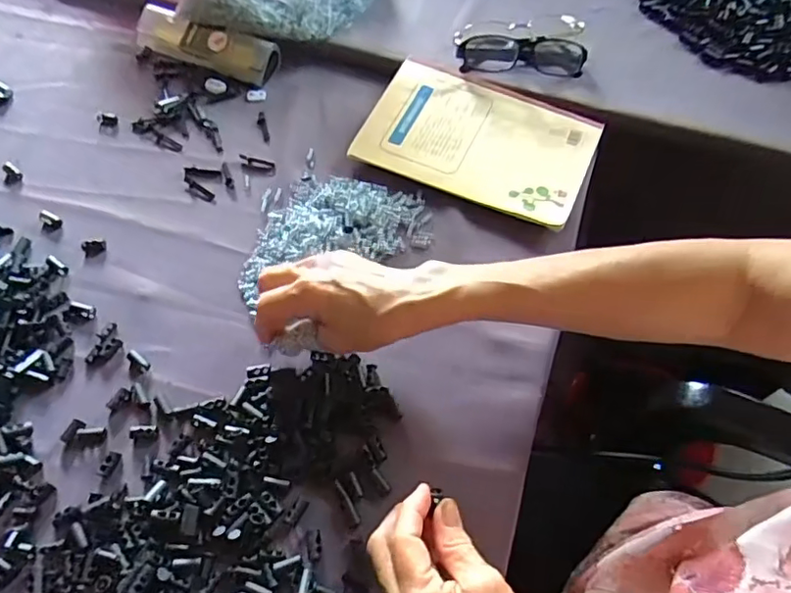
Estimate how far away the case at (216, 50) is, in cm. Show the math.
Edges: (137, 23), (276, 69)
True size ≈ 15.2 cm
Size in pixels = √((276 − 137)² + (69 − 23)²) = 146 px
Focal length ≈ 560 px
Distance from the camera = focal length × true size ÷ size in pixels = 560 × 15.2 ÷ 146 = 58.3 cm
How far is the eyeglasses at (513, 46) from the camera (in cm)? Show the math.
Edges: (454, 46), (586, 47)
True size ≈ 13.5 cm
Size in pixels = √((586 − 454)² + (47 − 46)²) = 132 px
Distance from the camera = focal length × true size ÷ size in pixels = 560 × 13.5 ÷ 132 = 57.3 cm
